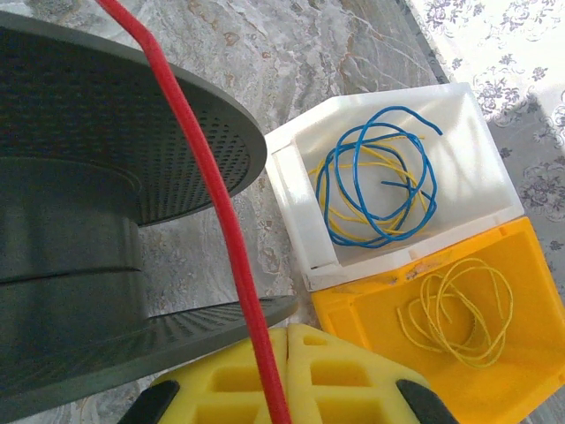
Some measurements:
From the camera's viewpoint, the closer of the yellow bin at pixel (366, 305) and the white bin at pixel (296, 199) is the white bin.
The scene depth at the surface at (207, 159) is sixty-three millimetres.
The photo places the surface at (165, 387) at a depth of sixty-two millimetres.
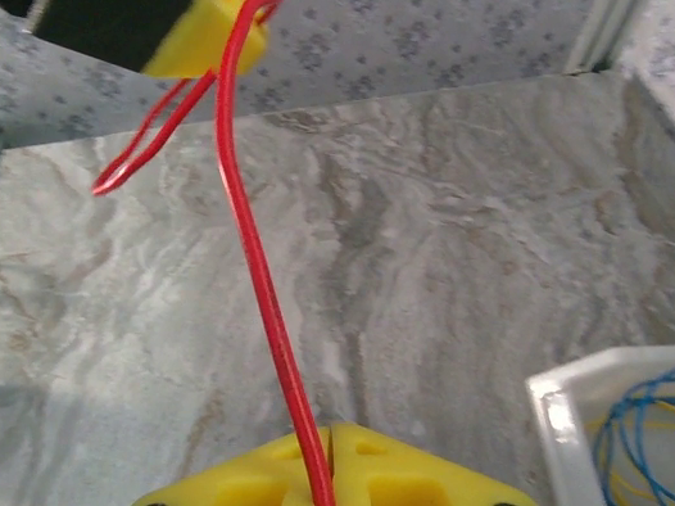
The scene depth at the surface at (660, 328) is four hundred fifteen millimetres.
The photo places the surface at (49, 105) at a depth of five hundred sixty-three millimetres.
